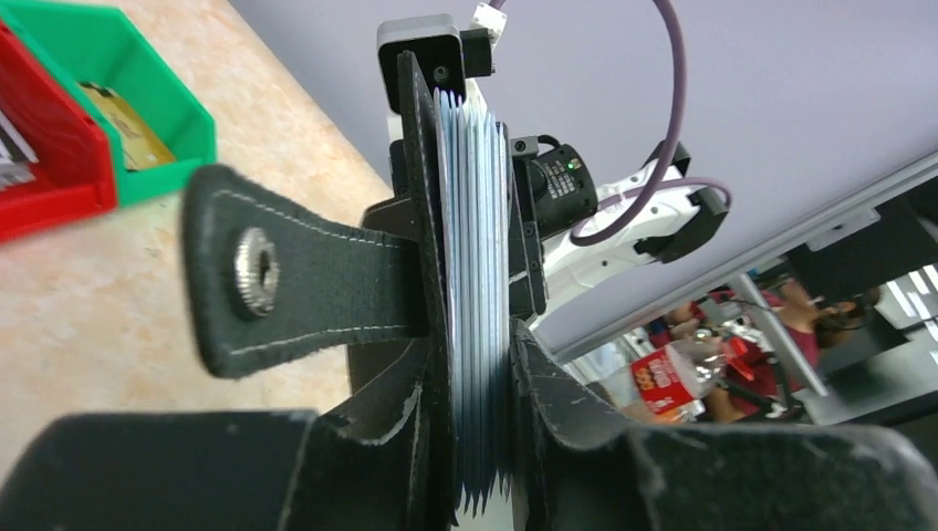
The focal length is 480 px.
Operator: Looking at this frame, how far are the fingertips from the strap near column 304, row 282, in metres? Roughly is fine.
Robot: 0.08 metres
